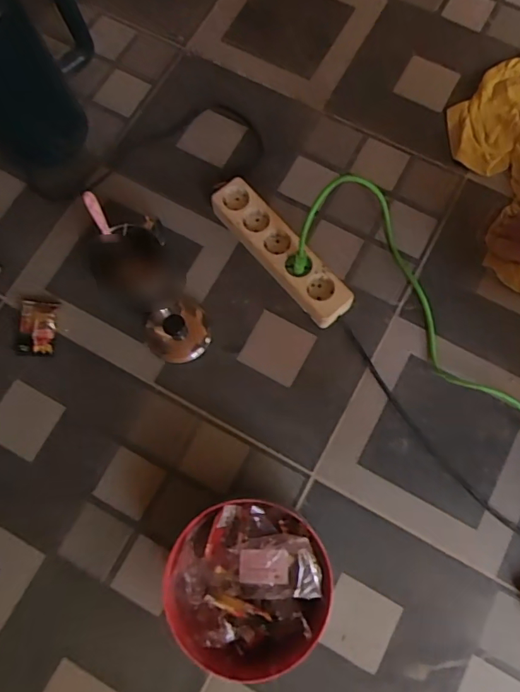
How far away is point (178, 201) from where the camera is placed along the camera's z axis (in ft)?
2.328

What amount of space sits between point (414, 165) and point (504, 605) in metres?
0.607

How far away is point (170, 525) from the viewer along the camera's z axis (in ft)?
1.958

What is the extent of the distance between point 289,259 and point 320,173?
6.78 inches

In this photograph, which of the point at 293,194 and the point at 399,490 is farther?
the point at 293,194

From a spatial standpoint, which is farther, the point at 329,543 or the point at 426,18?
the point at 426,18

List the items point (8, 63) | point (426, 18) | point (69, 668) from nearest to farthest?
point (69, 668) → point (8, 63) → point (426, 18)

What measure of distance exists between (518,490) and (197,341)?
466mm

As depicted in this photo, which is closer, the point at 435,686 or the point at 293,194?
the point at 435,686

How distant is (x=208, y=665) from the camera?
1.620 ft

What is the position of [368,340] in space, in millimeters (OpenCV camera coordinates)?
(150, -8, 668)

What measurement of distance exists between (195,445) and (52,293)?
0.289 m

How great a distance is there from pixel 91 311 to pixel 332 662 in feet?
1.757

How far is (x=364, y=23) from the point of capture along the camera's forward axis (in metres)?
0.789

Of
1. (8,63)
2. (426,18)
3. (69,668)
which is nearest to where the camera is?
(69,668)

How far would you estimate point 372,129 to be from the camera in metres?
0.746

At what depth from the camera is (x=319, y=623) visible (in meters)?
0.500

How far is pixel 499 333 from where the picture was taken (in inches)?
26.16

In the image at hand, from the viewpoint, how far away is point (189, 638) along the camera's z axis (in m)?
0.510

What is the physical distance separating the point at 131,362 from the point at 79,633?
1.082 ft

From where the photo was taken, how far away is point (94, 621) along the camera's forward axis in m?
0.579

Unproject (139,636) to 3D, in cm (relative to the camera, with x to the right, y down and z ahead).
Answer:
(-14.4, 34.7, 57.9)

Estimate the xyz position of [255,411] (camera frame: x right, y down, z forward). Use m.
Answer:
(-0.005, 0.087, 0.642)
